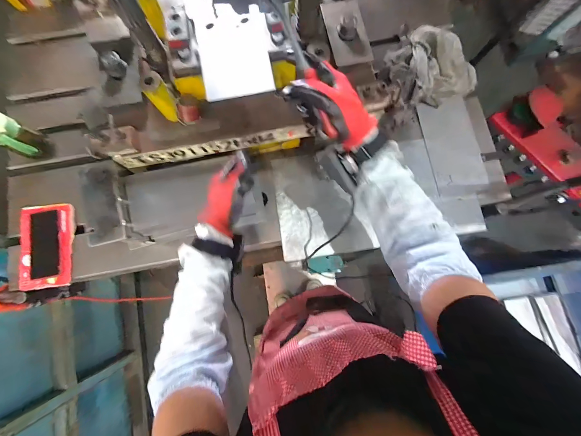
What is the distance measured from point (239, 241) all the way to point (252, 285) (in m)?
1.020

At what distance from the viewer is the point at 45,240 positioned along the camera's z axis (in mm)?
613

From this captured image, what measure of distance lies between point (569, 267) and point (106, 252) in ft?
5.915

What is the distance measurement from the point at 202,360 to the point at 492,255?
1.667 meters

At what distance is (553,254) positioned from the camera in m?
1.186

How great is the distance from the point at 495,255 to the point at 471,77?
1165 millimetres

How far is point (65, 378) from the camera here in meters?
0.966

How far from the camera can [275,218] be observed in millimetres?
629

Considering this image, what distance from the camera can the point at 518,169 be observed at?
102.5 centimetres

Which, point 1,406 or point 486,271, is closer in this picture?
point 1,406

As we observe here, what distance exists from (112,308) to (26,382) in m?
0.425

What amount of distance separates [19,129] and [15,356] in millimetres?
771

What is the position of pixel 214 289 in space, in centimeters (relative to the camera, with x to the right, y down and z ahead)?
(-11.1, 10.4, 36.1)

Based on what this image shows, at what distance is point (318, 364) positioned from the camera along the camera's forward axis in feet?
0.868

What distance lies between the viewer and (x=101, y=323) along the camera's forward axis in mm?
1194

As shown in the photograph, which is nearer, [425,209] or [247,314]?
[425,209]

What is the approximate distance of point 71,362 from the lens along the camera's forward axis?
0.994m

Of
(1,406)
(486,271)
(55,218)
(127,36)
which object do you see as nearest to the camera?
(127,36)

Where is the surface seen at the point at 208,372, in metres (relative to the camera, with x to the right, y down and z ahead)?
(-0.107, 0.202, 0.325)

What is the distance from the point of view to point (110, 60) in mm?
490

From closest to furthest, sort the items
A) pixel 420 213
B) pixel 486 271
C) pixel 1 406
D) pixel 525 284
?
pixel 420 213 < pixel 1 406 < pixel 525 284 < pixel 486 271

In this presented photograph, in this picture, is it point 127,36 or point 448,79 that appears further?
point 448,79

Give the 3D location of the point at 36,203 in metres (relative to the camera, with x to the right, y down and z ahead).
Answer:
(-0.648, -0.036, 0.632)
